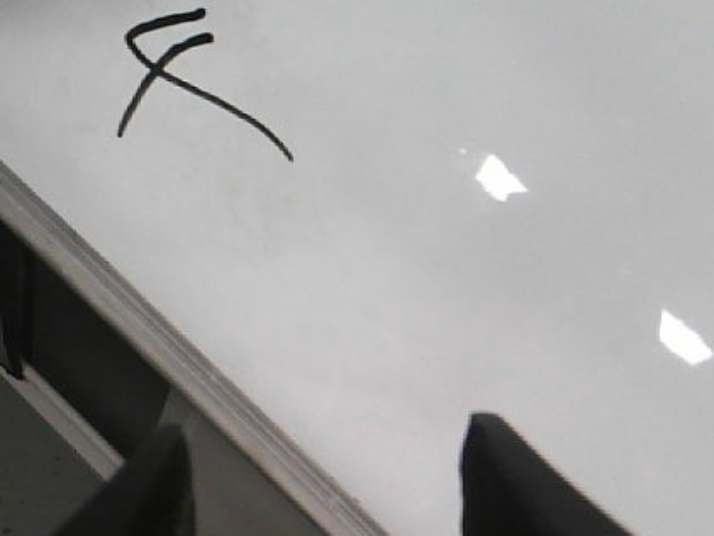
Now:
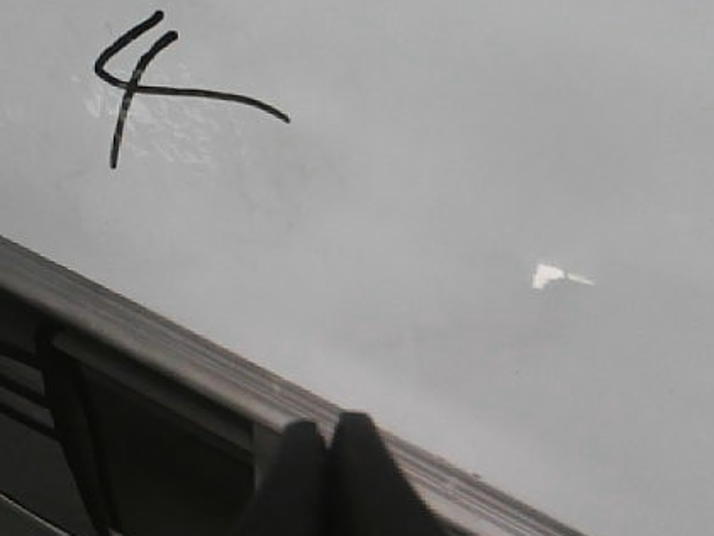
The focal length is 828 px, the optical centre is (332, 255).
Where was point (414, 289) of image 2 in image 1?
[355, 342]
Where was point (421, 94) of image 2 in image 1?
[414, 184]
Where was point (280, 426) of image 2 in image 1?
[208, 411]
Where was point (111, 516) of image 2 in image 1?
[25, 352]
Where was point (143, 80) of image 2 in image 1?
[168, 67]
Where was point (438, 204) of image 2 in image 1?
[397, 282]
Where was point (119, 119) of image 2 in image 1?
[136, 94]
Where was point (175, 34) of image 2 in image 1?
[211, 38]
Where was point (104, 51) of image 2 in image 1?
[139, 25]
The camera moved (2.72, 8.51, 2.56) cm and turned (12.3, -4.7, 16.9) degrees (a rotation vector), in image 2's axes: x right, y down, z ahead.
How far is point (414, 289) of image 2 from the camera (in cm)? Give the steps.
In image 1: (355, 342)
Lens distortion: small
With the camera's turn undone = (355, 342) rotated by (-12.3, 4.7, -16.9) degrees = (478, 506)
Shift in y = 506 − 289 = 217 px
Pixels from centre = 506 − 255 = 251 px
Depth = (focal length × move down − pixels from centre × move ahead) / shift = (828 × 8.51 − 251 × 2.56) / 217 = (7046.28 − 642.56) / 217 = 6403.72 / 217 = 29.5 cm
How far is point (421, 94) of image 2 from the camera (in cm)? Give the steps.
In image 1: (414, 184)
Lens distortion: small
With the camera's turn undone = (414, 184) rotated by (-12.3, 4.7, -16.9) degrees = (484, 329)
Shift in y = 329 − 94 = 235 px
Pixels from centre = 329 − 255 = 74 px
Depth = (focal length × move down − pixels from centre × move ahead) / shift = (828 × 8.51 − 74 × 2.56) / 235 = (7046.28 − 189.44) / 235 = 6856.84 / 235 = 29.2 cm
